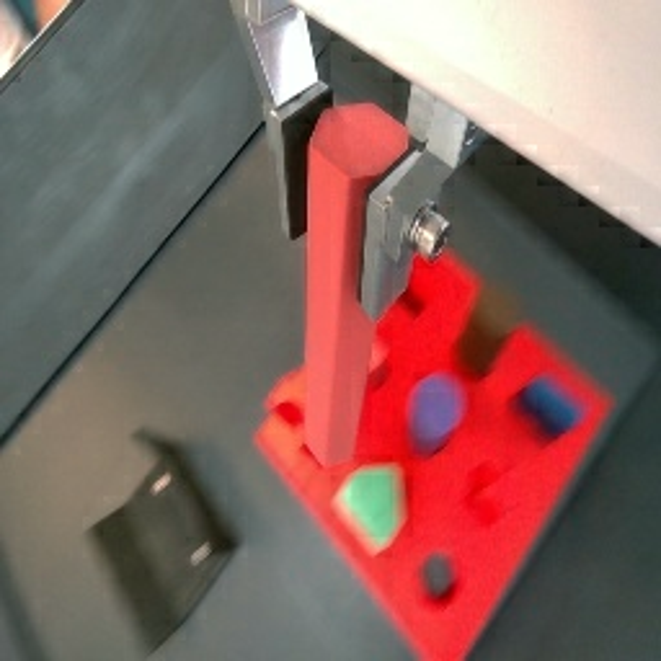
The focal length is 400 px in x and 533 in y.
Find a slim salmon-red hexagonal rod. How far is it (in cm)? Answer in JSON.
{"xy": [352, 148], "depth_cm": 12.1}
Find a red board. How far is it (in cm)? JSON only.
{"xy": [486, 499], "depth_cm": 30.3}
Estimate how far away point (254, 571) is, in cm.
41.7
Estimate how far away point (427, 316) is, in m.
0.40
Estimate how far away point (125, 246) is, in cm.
51.1
